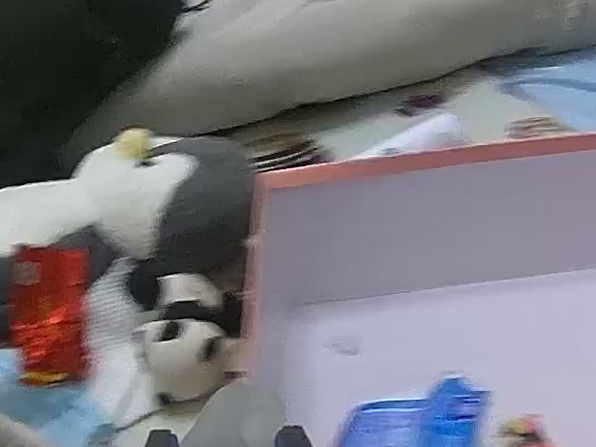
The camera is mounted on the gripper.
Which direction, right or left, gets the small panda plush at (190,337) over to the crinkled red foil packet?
Left.

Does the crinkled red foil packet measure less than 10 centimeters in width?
Yes.

